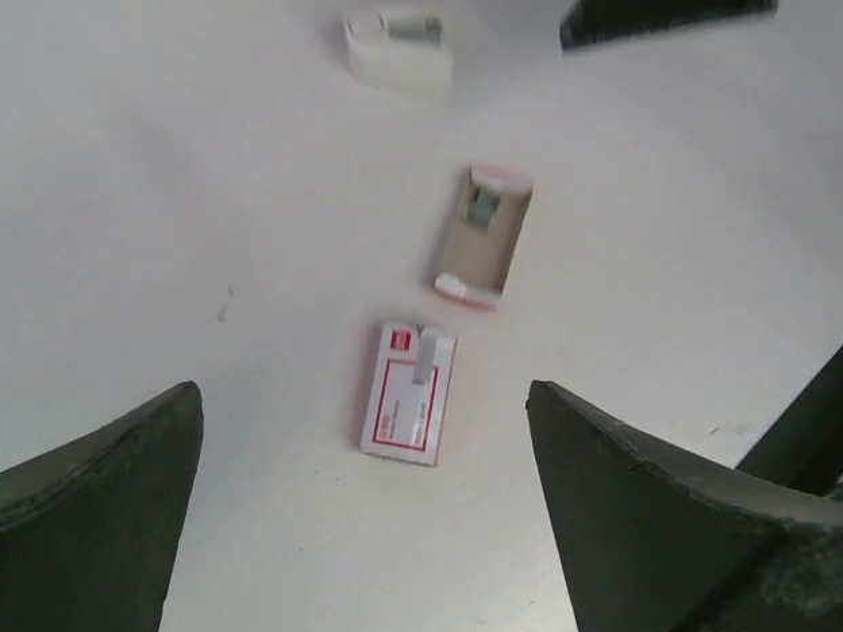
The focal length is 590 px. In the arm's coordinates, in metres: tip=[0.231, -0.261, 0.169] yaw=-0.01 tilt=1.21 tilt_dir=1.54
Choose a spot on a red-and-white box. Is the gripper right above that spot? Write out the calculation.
Red-and-white box: pixel (418, 350)
Going straight down, the gripper lands at: (347, 459)
Error right in the picture: about 0.034 m
Error up in the picture: about 0.051 m
Picture right, in the arm's axes = (cos(yaw), sin(yaw)) = (cos(-0.01), sin(-0.01)) = (1.000, -0.010)
Picture up, in the arm's axes = (-sin(yaw), cos(yaw)) = (0.010, 1.000)
Move = error right * picture right + error up * picture up = 0.034 * (1.000, -0.010) + 0.051 * (0.010, 1.000) = (0.035, 0.051) m
Target = tip + move = (0.231, -0.261) + (0.035, 0.051) = (0.266, -0.210) m
Length of the move = sqrt(0.035^2 + 0.051^2) = 0.062 m
Lined up (within 0.02 m)? 0.062 >= 0.02, so no
